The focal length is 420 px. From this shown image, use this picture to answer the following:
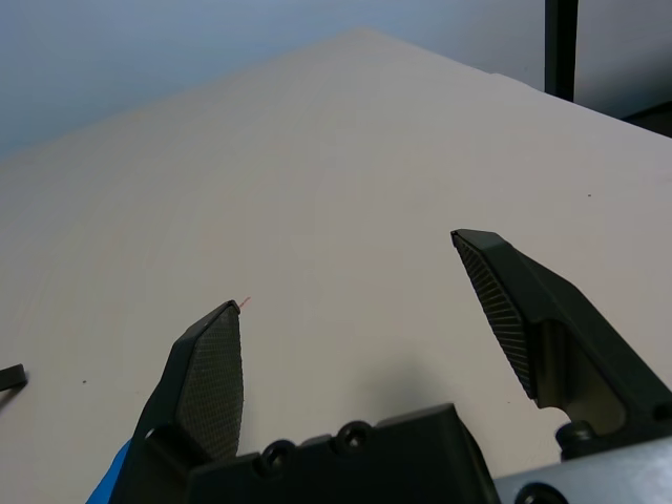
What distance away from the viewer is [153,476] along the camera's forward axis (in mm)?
76

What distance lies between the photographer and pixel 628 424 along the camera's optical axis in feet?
0.201

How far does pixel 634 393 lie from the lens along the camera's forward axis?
6.3 cm

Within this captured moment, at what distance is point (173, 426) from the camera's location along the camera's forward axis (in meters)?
0.080

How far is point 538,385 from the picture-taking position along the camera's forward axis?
87 millimetres

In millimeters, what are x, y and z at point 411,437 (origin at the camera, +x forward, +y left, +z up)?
(62, -12, -28)

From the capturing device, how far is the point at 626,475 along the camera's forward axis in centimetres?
5.3

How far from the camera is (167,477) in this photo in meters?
0.078

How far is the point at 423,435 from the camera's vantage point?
6.2cm

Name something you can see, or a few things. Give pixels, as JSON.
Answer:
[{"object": "eraser", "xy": [108, 486]}]

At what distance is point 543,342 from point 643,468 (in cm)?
3.0

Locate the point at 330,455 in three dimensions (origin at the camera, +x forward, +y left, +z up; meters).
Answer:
(0.062, 0.000, -0.031)
